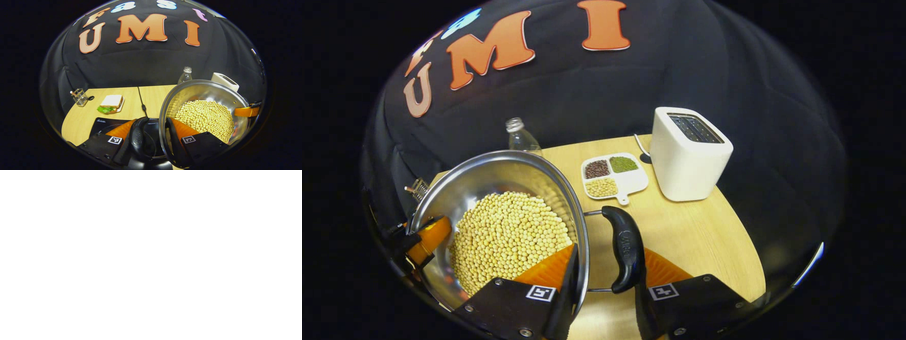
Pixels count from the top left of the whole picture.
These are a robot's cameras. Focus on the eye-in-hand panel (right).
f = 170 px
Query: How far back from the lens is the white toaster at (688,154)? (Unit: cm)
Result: 25.6 centimetres
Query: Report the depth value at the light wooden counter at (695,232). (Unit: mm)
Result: 273 millimetres
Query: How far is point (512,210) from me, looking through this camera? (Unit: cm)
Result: 19.8 centimetres
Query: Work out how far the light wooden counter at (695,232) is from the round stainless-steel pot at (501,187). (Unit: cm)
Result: 36.8 centimetres
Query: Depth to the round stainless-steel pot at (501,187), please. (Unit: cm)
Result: 21.6 centimetres
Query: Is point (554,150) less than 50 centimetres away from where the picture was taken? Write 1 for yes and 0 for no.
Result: 0
